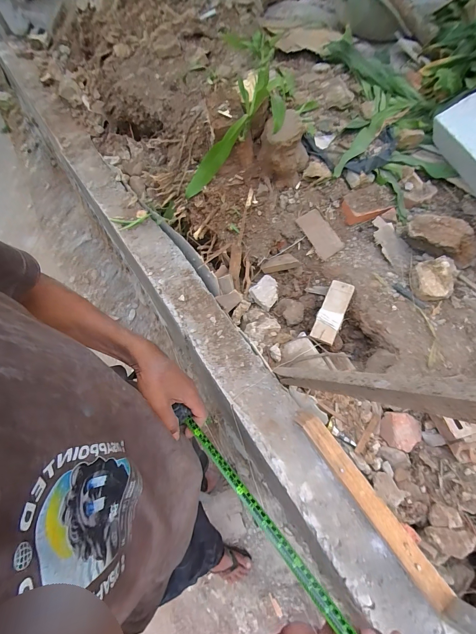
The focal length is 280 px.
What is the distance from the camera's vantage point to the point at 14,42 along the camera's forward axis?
1.594 metres

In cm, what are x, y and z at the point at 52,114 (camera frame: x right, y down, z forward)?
(-85.3, -93.4, 128.8)

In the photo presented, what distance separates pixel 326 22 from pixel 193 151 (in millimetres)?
884

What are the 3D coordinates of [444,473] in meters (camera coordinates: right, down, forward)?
(0.424, 0.323, 0.575)

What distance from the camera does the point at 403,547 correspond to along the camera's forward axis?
490mm

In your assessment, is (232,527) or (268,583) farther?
(232,527)

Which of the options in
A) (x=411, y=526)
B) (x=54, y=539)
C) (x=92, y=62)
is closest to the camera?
(x=54, y=539)

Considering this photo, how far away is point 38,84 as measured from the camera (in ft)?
4.541

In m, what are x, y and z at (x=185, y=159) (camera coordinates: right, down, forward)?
(-0.164, -0.487, 0.864)

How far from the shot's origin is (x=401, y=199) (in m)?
0.795

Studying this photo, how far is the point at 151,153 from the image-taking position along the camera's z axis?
105.6 centimetres

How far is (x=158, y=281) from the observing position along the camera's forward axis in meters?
0.842

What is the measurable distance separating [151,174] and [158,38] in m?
0.522

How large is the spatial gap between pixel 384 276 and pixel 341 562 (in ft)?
2.096

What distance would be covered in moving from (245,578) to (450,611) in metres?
0.810

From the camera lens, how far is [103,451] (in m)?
0.237

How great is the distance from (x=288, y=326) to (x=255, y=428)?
299 mm

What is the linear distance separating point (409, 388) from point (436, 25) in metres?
1.454

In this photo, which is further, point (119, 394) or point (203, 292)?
point (203, 292)

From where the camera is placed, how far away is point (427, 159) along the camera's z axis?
830 millimetres

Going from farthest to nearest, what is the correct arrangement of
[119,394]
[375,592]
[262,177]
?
[262,177], [375,592], [119,394]

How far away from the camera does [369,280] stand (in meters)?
0.750

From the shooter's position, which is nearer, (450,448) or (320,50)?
(450,448)
